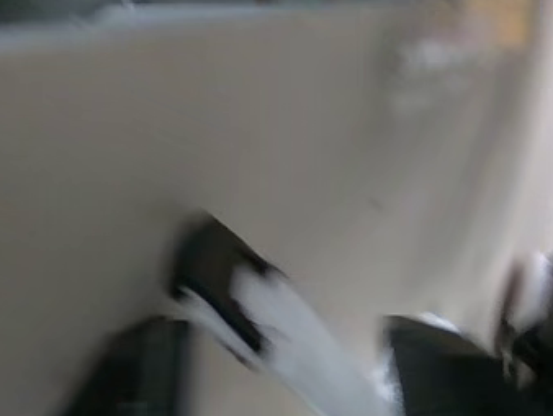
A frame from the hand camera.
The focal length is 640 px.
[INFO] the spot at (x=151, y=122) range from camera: 3 in
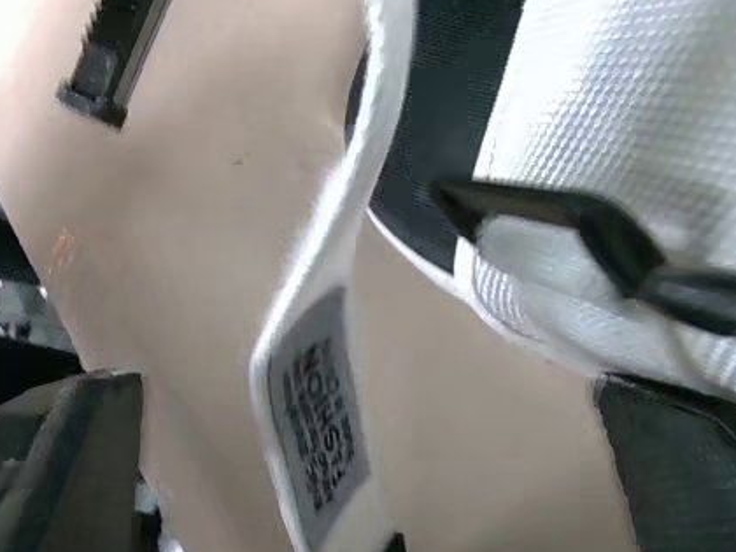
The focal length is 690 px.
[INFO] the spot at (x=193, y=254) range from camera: 7 in
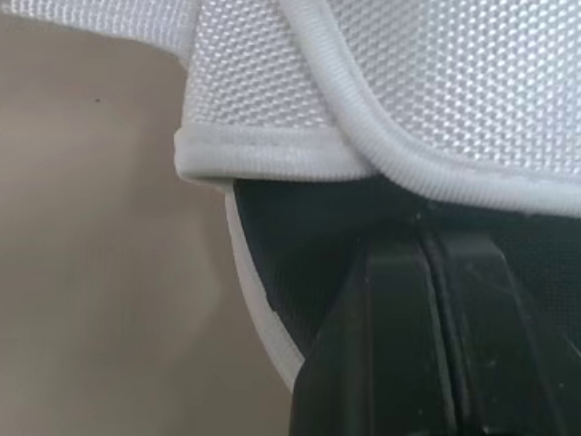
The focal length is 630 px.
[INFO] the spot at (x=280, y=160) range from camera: 4 in
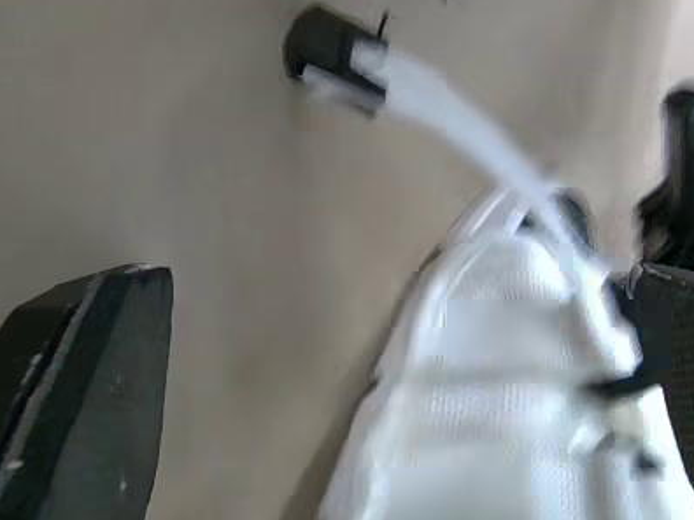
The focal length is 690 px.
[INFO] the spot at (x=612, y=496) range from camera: 5 in
